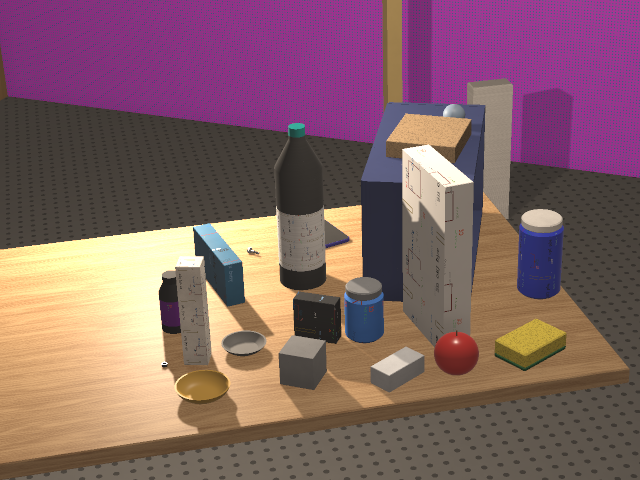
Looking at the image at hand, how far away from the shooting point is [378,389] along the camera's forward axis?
83.32 inches

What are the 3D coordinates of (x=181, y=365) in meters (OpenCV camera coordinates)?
(-0.235, 0.213, 2.202)

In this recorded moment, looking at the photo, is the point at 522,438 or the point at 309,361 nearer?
the point at 309,361

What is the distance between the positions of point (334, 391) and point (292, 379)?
72 millimetres

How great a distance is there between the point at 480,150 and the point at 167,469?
48.48 inches

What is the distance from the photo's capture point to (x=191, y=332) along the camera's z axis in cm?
217.2

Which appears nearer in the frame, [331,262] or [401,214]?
[401,214]

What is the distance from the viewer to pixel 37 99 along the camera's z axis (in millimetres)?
5759

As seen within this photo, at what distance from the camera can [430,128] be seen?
2.406 metres

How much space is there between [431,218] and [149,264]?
662mm

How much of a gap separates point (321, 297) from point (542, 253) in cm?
41.0

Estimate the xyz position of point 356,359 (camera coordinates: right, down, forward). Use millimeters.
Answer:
(62, 203, 2201)

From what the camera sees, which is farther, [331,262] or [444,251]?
[331,262]

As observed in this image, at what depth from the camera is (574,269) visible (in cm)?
417.6

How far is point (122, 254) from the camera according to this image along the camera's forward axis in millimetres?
2582

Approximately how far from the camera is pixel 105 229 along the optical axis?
14.935 feet

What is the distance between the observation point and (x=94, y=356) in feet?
7.339
